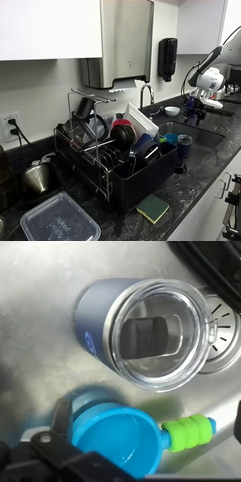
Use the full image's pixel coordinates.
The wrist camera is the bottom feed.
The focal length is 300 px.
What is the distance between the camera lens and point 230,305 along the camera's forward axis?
395 millimetres

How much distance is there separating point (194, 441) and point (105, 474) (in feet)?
0.962

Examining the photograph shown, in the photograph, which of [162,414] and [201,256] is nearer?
[201,256]

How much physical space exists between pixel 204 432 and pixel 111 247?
0.236 m

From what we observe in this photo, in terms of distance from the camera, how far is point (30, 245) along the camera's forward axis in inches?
11.46

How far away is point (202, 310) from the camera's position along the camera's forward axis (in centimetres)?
25.5

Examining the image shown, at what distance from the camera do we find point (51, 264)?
0.303 m

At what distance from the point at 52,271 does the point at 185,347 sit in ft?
0.503

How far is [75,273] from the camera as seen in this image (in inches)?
12.40

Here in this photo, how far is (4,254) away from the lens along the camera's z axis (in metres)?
0.285

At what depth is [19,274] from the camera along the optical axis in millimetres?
294

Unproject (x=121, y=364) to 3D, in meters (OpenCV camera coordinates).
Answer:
(0.001, 0.003, 0.245)

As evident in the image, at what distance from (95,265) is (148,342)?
124 mm

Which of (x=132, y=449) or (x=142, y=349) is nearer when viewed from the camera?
(x=142, y=349)

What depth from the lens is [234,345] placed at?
16.66 inches

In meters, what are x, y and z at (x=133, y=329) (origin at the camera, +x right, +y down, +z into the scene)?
(0.010, -0.025, 0.241)

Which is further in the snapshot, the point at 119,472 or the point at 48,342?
the point at 48,342
